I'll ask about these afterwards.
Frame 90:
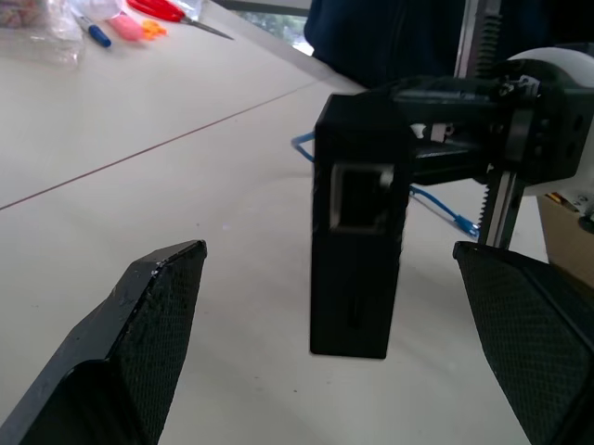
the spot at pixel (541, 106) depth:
122 mm
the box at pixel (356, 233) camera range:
88 mm
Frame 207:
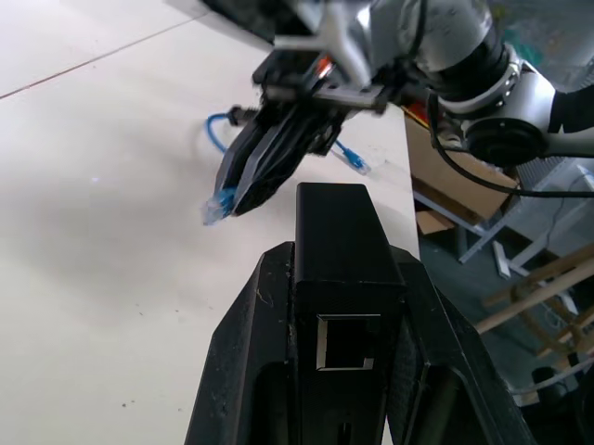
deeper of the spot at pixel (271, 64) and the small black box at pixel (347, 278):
The spot at pixel (271, 64)
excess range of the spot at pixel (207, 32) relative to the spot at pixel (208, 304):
296 mm
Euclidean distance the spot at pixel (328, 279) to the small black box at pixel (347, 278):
3 mm
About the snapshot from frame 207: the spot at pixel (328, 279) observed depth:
64 mm
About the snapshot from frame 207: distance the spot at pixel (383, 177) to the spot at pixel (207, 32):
319 mm
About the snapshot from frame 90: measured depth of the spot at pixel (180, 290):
80 mm
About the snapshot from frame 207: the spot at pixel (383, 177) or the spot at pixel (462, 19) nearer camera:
The spot at pixel (462, 19)
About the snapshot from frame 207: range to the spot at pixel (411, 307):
64 mm
